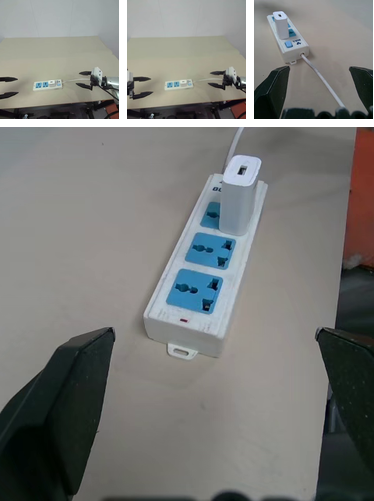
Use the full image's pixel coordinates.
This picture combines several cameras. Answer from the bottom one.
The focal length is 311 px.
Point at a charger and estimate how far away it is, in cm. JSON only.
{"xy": [240, 194], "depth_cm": 21.6}
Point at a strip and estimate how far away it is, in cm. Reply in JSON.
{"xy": [200, 276], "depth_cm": 22.2}
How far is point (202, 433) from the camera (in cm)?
19.6
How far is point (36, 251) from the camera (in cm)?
28.4
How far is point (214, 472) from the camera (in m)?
0.184
